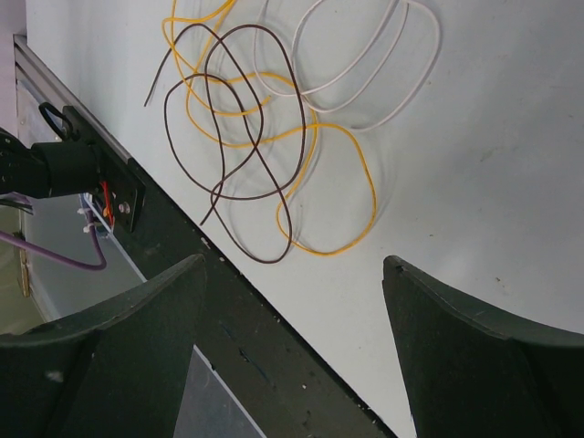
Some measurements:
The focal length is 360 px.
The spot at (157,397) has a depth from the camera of 9.9 cm.
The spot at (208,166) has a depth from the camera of 31.4 cm.
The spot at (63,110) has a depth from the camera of 47.2 cm.
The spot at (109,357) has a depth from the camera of 7.4 cm.
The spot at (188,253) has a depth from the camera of 35.9 cm.
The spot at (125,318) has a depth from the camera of 8.2 cm.
